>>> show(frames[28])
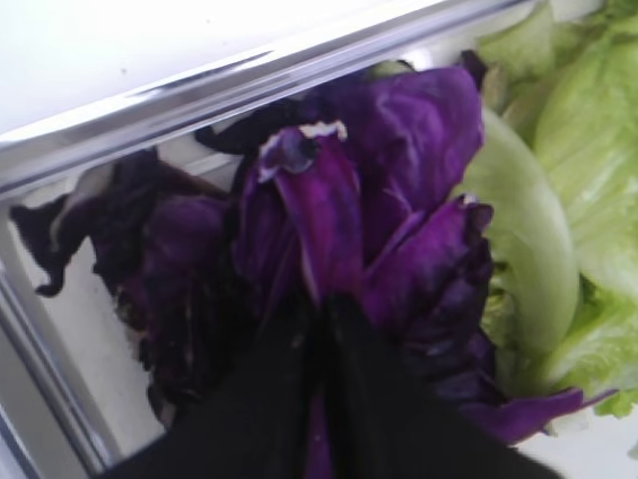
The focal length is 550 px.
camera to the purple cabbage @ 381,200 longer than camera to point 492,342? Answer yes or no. no
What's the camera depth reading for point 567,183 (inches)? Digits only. 5.1
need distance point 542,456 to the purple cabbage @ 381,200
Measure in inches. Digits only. 4.9
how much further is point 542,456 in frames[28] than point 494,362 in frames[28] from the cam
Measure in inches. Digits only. 1.2
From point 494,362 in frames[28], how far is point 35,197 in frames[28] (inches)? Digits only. 5.0
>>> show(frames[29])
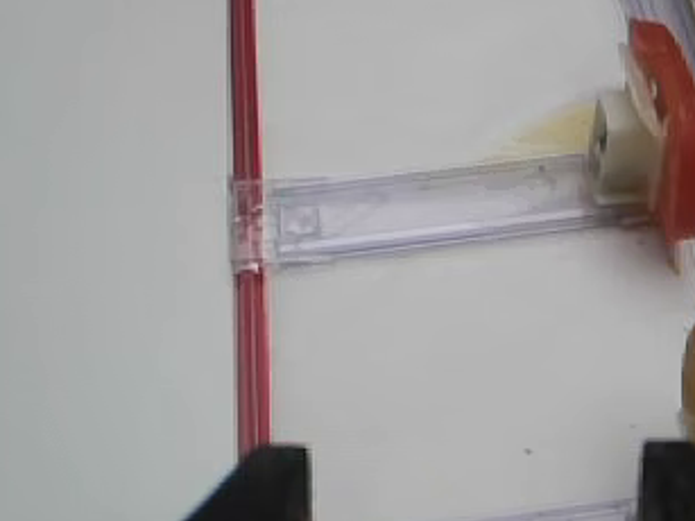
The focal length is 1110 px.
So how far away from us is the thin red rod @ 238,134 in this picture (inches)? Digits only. 17.4
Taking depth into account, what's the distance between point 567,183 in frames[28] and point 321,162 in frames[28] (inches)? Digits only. 2.3
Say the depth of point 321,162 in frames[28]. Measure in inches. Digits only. 4.6
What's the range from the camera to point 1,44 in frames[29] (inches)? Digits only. 19.0
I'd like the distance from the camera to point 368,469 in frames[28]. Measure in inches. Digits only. 2.3
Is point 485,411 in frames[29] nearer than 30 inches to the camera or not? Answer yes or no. yes
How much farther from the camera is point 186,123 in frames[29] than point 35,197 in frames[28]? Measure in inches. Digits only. 13.1
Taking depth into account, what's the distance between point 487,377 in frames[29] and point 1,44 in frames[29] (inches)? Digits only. 10.1
